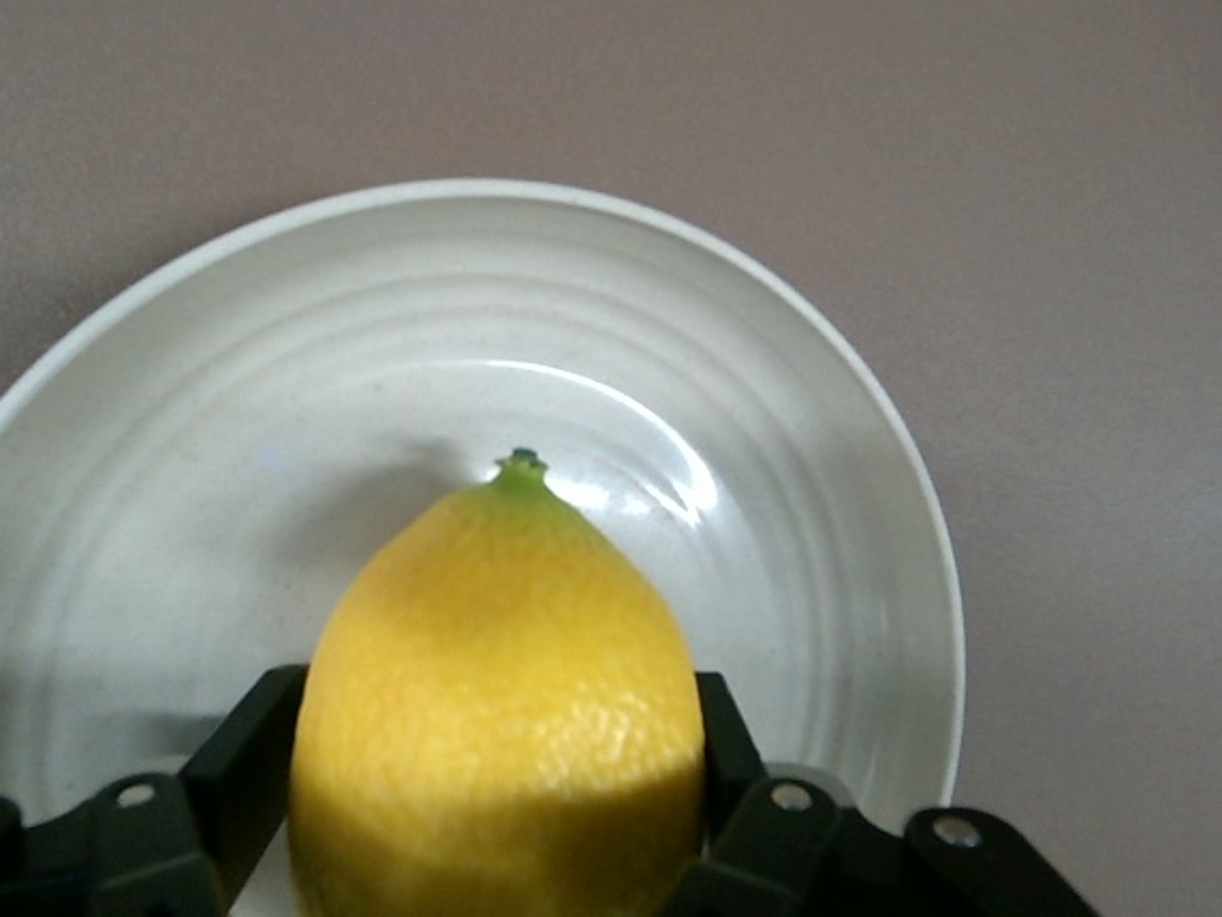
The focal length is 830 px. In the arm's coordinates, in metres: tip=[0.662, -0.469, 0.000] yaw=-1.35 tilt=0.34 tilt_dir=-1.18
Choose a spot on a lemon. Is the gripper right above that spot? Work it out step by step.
Lemon: pixel (498, 757)
Going straight down, the gripper lands at: (493, 726)
Error right in the image ≈ -0.015 m
Error up in the image ≈ 0.021 m, after correcting for the viewing angle (in raw pixels, the point is below the landing spot)
Image right, in the arm's axes = (cos(yaw), sin(yaw)) = (cos(-1.35), sin(-1.35)) = (0.219, -0.976)
Image up, in the arm's axes = (-sin(yaw), cos(yaw)) = (0.976, 0.219)
Move = error right × image right + error up × image up = -0.015 × (0.219, -0.976) + 0.021 × (0.976, 0.219) = (0.017, 0.019) m
Target = tip + move = (0.662, -0.469) + (0.017, 0.019) = (0.679, -0.450) m
Distance to move = √(0.017² + 0.019²) = 0.025 m
Lined up (within 0.02 m)? 0.025 ≥ 0.02, so no
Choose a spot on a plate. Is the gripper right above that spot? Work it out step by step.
Plate: pixel (142, 537)
Going straight down, the gripper lands at: (493, 726)
Error right in the image ≈ -0.061 m
Error up in the image ≈ 0.044 m
Image right, in the arm's axes = (cos(yaw), sin(yaw)) = (cos(-1.35), sin(-1.35)) = (0.219, -0.976)
Image up, in the arm's axes = (-sin(yaw), cos(yaw)) = (0.976, 0.219)
Move = error right × image right + error up × image up = -0.061 × (0.219, -0.976) + 0.044 × (0.976, 0.219) = (0.030, 0.069) m
Target = tip + move = (0.662, -0.469) + (0.030, 0.069) = (0.692, -0.400) m
Distance to move = √(0.030² + 0.069²) = 0.075 m
Lined up (within 0.02 m)? 0.075 ≥ 0.02, so no
